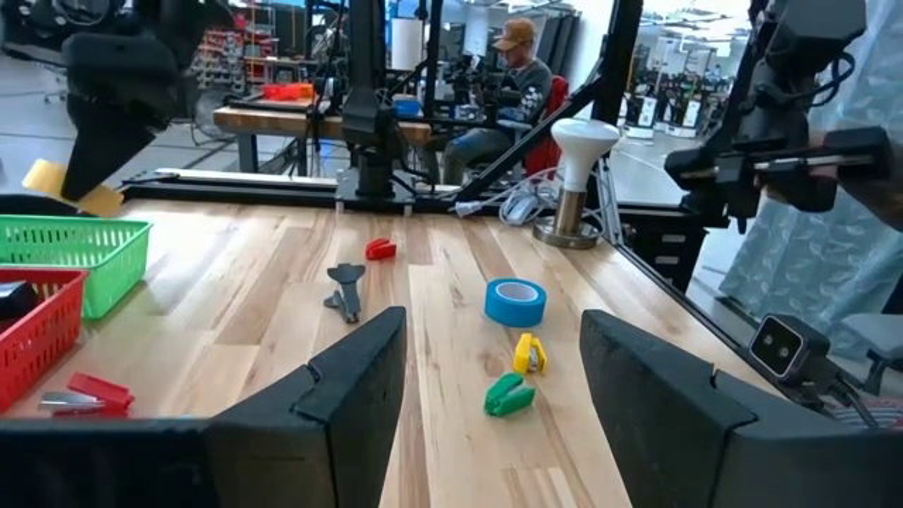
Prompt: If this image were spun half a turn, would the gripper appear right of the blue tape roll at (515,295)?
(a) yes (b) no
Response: a

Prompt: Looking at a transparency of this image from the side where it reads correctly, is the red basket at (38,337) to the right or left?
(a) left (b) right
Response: a

